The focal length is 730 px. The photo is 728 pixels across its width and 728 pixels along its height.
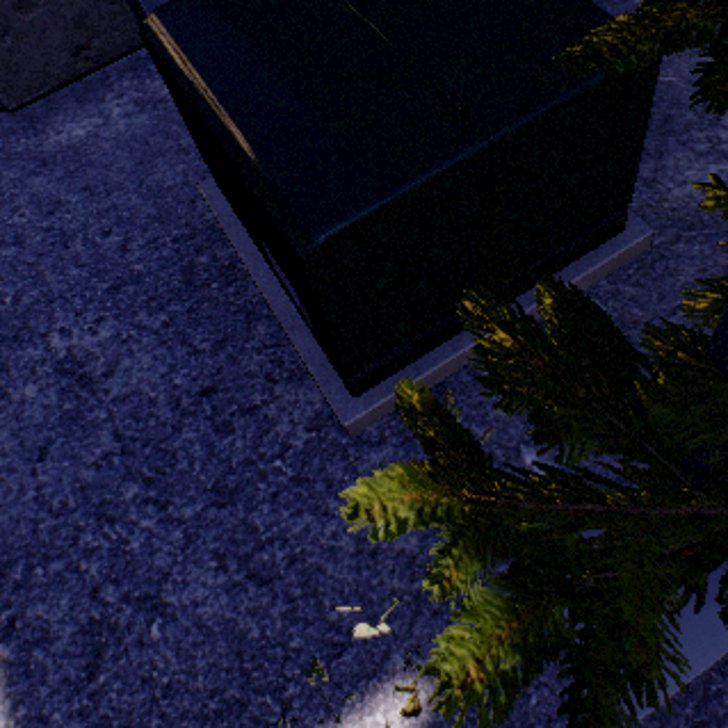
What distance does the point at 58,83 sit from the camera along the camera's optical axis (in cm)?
389

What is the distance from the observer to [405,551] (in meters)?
2.72

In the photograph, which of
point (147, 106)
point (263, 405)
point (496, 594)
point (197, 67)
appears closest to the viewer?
point (496, 594)

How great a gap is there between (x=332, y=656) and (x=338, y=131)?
67.8 inches

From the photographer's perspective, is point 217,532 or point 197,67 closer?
point 197,67

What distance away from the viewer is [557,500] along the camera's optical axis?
1021 millimetres

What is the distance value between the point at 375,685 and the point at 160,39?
2.34 metres

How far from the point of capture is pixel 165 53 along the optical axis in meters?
2.49

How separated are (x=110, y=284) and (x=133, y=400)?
653mm

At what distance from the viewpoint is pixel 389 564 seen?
2708 millimetres

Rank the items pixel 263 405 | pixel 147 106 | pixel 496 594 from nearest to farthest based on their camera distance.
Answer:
pixel 496 594
pixel 263 405
pixel 147 106

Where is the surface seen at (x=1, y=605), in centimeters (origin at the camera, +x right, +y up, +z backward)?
(-135, -87, -288)

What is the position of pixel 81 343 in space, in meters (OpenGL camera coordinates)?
(-1.29, 0.11, -3.34)

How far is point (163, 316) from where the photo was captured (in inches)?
131

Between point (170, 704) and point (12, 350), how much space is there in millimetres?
1704

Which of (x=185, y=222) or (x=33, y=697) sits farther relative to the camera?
(x=185, y=222)

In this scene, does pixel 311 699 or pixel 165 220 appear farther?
pixel 165 220

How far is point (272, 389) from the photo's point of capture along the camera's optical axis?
3.08 metres

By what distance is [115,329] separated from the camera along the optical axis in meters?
3.34

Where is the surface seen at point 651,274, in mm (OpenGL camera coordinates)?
(1186, 384, -3017)

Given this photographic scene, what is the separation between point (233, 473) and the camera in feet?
9.67

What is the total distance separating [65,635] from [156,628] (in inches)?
13.5

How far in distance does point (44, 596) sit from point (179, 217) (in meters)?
1.75
